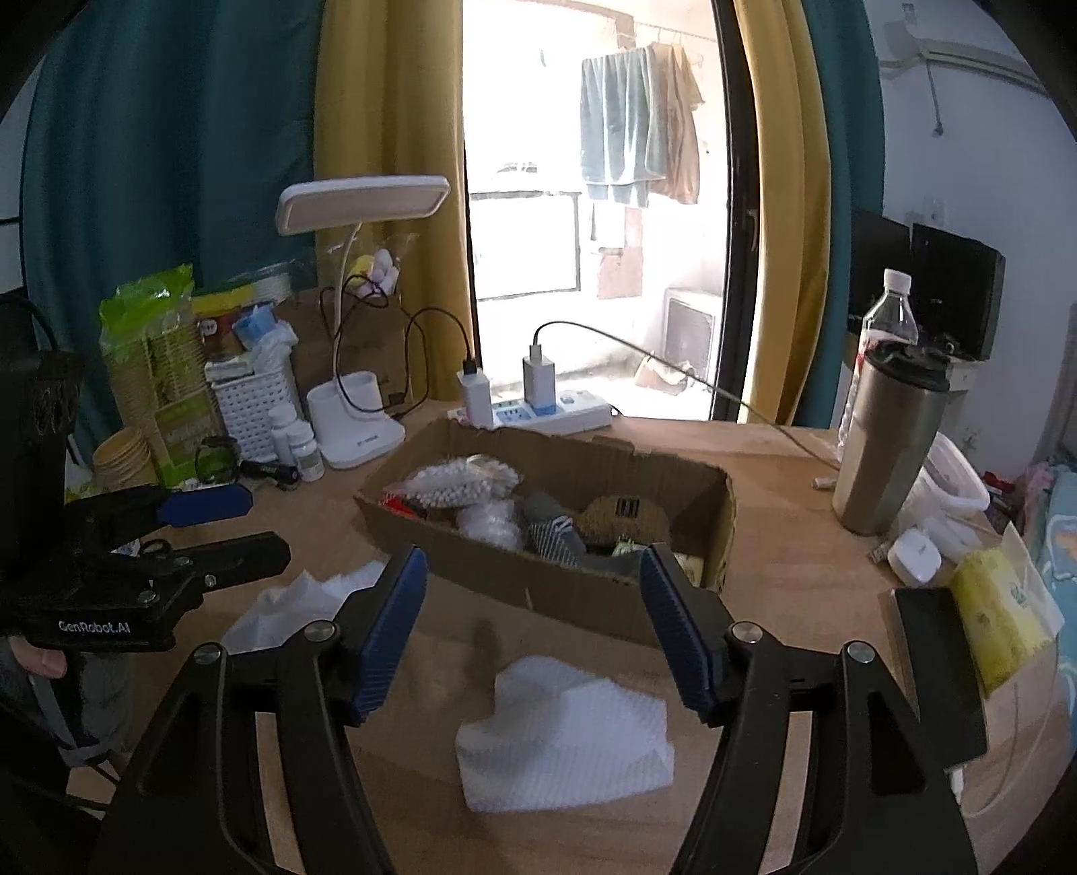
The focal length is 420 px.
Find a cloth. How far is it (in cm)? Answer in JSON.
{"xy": [566, 736], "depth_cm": 17.2}
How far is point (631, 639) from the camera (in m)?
0.240
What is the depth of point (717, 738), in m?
0.173
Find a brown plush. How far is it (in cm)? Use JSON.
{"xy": [611, 517], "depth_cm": 29.6}
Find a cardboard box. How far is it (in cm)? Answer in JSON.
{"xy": [570, 469], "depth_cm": 34.3}
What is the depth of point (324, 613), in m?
0.232
